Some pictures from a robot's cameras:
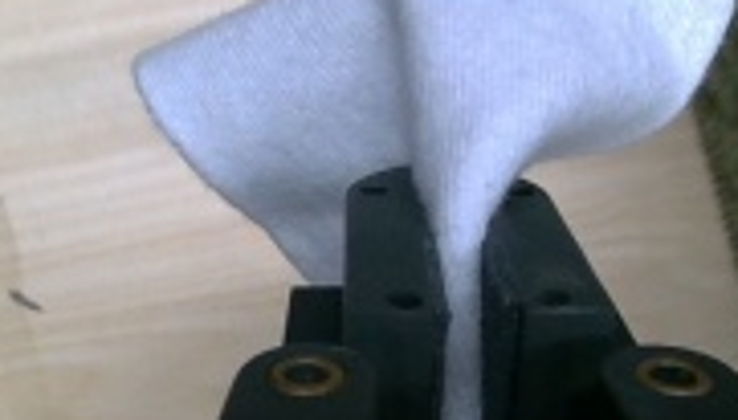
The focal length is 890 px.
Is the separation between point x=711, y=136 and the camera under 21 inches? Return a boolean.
true
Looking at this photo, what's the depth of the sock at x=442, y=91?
4.3 inches
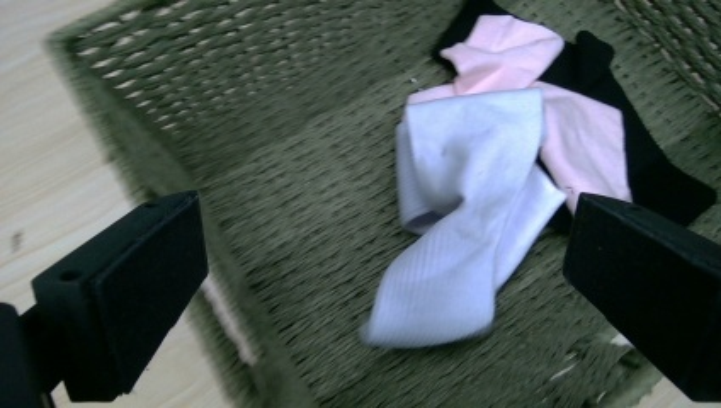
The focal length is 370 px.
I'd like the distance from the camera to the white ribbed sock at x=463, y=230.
7.6 inches
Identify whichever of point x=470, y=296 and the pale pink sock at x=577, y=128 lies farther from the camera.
the pale pink sock at x=577, y=128
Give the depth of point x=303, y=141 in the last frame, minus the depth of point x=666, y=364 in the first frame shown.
7.9 inches
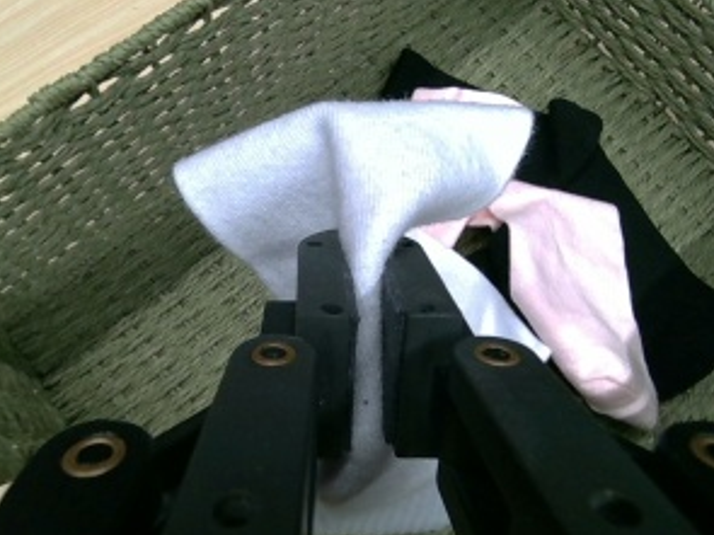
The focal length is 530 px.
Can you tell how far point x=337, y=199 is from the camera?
4.6 inches
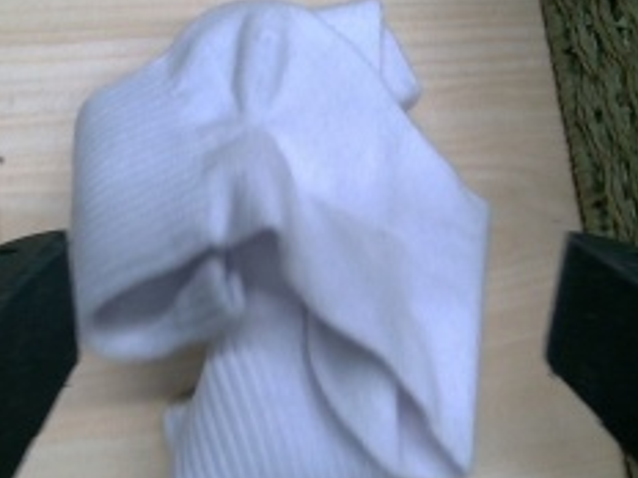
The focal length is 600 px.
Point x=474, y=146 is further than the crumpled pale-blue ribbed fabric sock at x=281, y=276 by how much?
2.5 inches
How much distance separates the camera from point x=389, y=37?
7.6 inches
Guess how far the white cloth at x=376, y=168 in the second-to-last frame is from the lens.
4.3 inches
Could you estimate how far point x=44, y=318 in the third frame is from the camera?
10.4 inches
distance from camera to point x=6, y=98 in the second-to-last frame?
11.8 inches
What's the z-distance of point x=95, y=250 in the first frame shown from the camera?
9.7 inches
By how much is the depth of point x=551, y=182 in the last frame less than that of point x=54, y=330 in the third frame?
1.7 inches
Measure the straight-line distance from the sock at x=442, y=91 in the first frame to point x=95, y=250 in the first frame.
6.4 inches
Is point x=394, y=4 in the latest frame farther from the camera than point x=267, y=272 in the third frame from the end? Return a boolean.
false
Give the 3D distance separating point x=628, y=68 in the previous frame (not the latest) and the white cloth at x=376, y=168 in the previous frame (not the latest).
11.3 inches
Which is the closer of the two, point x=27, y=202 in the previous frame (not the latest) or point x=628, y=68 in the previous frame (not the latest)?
point x=27, y=202 in the previous frame (not the latest)
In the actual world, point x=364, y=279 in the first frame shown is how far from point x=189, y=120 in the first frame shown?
1.8 inches
